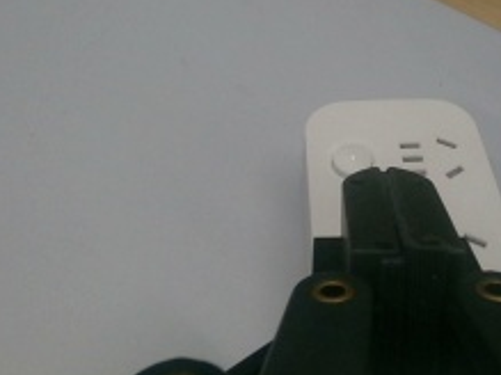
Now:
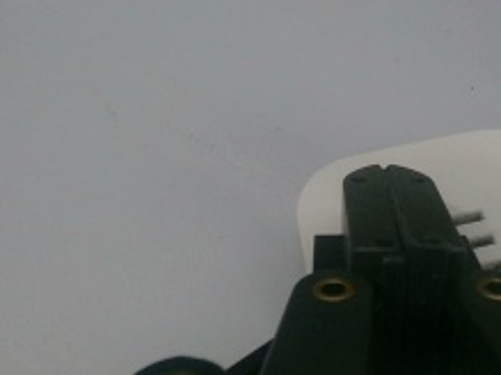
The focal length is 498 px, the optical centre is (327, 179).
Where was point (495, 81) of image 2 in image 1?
[457, 83]
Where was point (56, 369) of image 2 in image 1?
[130, 213]
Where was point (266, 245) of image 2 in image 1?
[278, 162]
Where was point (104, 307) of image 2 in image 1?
[164, 183]
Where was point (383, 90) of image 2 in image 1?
[376, 77]
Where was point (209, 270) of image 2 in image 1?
[237, 172]
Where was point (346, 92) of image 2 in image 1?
[350, 75]
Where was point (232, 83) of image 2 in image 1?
[269, 57]
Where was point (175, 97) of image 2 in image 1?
[227, 60]
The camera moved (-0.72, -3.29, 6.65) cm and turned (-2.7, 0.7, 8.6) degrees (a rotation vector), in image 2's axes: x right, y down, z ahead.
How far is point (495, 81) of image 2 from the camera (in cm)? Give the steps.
In image 1: (457, 83)
Lens distortion: small
Corrected for the turn = (457, 83) rotated by (2.7, -0.7, -8.6) degrees = (434, 41)
Disparity in x = 434 - 495 = -61 px
Pixels from centre = 434 - 327 = 107 px
Depth = (focal length · move right - pixels from centre · move ahead) / disparity = (498 · (-0.72) - 107 · 6.65) / (-61) = (-358.56 - 711.55) / (-61) = -1070.11 / (-61) = 17.5 cm
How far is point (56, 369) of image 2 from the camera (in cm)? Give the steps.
In image 1: (130, 213)
Lens distortion: small
Corrected for the turn = (130, 213) rotated by (2.7, -0.7, -8.6) degrees = (129, 219)
Disparity in y = 219 - 369 = -150 px
Pixels from centre = 219 - 179 = 40 px
Depth = (focal length · move down - pixels from centre · move ahead) / disparity = (498 · (-3.29) - 40 · 6.65) / (-150) = (-1638.42 - 266) / (-150) = -1904.42 / (-150) = 12.7 cm
